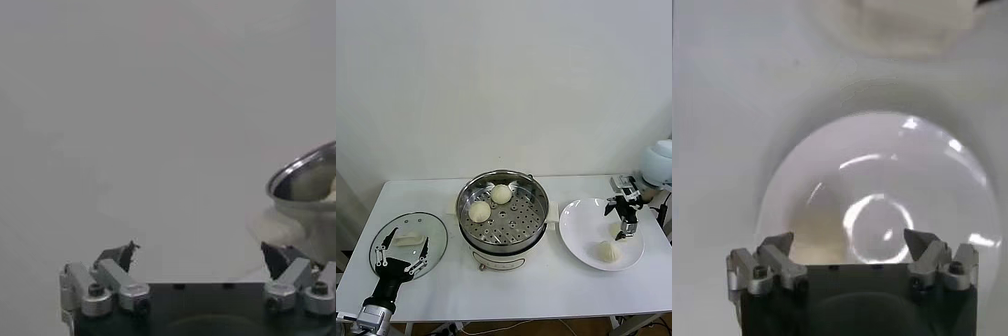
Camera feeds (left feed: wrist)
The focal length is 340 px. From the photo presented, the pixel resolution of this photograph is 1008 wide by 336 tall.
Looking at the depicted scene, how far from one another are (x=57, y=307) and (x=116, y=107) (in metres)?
0.416

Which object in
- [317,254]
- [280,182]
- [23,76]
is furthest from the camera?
[23,76]

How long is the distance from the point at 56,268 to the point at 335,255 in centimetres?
53.6

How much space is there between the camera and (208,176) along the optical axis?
2.212ft

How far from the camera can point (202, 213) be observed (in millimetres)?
683

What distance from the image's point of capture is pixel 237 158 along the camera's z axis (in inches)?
26.55

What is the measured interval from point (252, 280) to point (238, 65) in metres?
0.429

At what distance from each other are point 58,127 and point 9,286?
326mm

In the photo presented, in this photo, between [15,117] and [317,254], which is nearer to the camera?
[317,254]

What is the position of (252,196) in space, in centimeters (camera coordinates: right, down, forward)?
(17.4, 5.9, 68.8)

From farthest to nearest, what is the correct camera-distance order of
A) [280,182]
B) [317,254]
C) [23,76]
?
[23,76] > [280,182] > [317,254]

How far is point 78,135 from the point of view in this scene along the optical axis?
644 millimetres

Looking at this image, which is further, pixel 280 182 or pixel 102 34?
pixel 102 34

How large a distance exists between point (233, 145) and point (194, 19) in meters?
0.250

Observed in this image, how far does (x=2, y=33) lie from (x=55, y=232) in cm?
37.6

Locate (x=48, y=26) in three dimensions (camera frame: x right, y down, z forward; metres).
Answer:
(-0.213, -0.254, 0.615)

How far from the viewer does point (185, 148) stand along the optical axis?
2.177ft

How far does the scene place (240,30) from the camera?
2.104ft

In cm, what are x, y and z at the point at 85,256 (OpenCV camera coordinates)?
(-16.2, 17.5, 67.2)

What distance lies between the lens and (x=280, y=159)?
0.683 meters

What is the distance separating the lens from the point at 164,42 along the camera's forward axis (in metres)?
0.635

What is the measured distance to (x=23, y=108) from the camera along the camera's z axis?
630 mm

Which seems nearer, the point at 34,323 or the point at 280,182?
the point at 280,182
